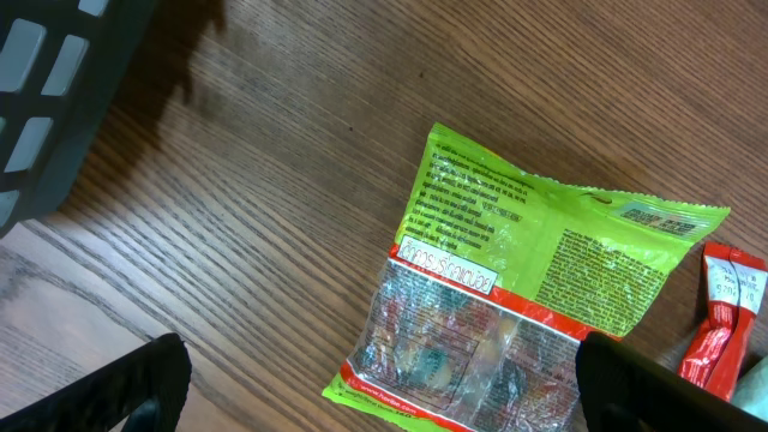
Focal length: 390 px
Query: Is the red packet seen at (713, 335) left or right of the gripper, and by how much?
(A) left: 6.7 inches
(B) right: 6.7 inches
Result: B
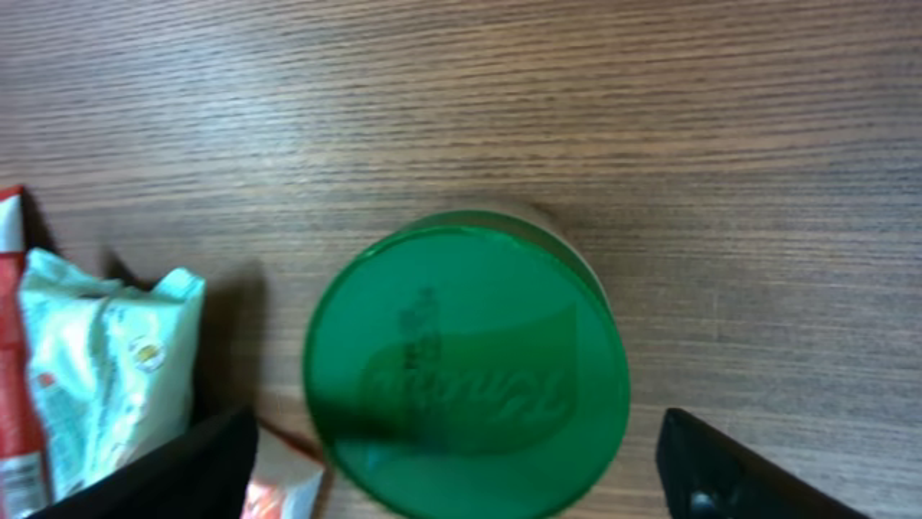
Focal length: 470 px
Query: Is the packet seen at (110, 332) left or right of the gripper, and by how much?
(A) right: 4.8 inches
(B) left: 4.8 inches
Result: B
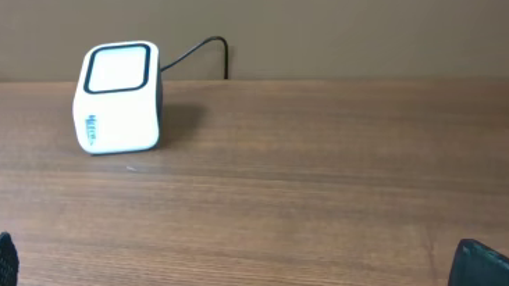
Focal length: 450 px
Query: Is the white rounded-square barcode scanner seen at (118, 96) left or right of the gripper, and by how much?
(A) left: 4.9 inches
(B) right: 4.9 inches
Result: A
